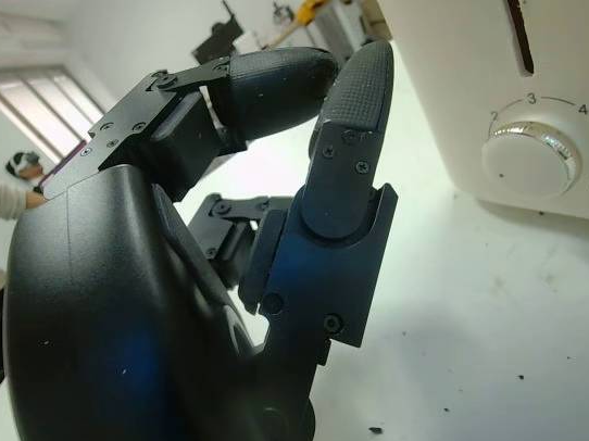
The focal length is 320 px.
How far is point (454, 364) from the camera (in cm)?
12.9
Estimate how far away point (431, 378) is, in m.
0.131
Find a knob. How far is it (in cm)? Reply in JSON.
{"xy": [529, 158], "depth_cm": 10.4}
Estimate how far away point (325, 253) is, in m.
0.076
